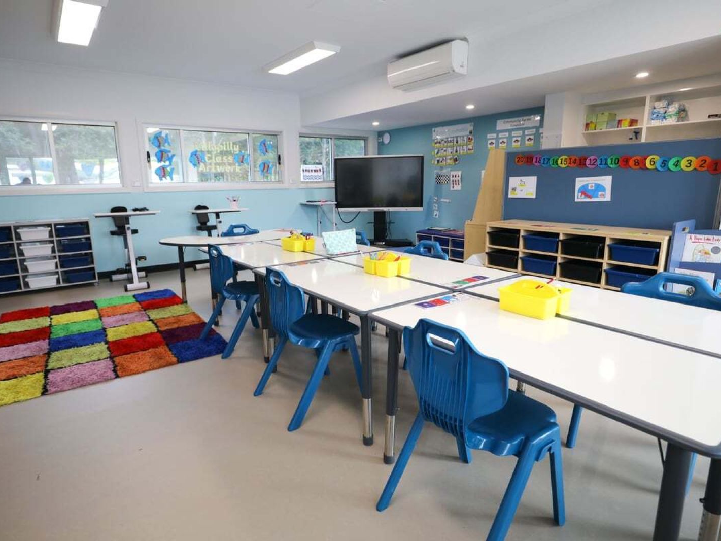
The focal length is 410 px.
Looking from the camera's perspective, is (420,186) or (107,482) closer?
(107,482)

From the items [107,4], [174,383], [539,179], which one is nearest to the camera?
[174,383]

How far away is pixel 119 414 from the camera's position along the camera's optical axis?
2.35 m

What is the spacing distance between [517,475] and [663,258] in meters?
2.86

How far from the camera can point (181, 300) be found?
4.47 m

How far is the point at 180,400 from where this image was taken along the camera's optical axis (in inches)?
98.1

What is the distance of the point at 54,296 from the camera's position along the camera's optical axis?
4801 millimetres

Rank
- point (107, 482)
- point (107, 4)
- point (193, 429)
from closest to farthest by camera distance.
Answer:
1. point (107, 482)
2. point (193, 429)
3. point (107, 4)

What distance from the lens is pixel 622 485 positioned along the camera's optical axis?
1.77 meters

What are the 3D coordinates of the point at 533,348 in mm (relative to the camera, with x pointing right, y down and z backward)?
(584, 264, -1396)

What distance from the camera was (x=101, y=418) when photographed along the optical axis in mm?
2316

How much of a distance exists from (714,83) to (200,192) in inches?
242

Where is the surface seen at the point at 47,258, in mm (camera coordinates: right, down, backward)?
(-3854, -148, -4974)

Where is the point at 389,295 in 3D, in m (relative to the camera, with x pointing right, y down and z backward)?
(0.14, 0.13, -2.06)

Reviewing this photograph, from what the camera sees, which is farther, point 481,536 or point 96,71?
point 96,71

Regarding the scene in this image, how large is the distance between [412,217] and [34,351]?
5732 millimetres

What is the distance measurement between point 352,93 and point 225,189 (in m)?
2.46

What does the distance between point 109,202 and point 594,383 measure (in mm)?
6073

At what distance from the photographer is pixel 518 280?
90.4 inches

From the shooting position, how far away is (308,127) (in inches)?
278

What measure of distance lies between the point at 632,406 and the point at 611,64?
11.2ft

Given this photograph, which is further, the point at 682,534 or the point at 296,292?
the point at 296,292

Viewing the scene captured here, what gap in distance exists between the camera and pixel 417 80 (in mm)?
4424
